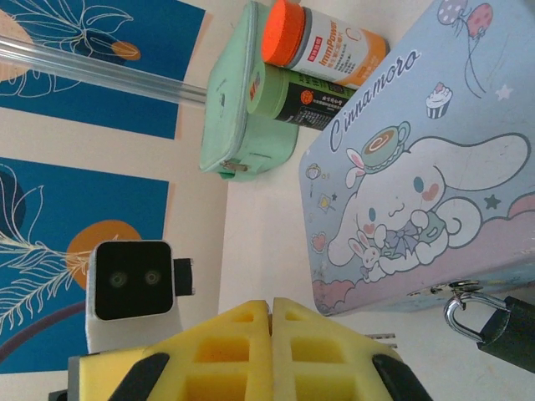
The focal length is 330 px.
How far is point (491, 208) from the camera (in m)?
0.122
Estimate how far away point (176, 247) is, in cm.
76.5
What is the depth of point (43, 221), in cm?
66.9
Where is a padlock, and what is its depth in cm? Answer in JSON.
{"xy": [506, 337], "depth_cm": 15.4}
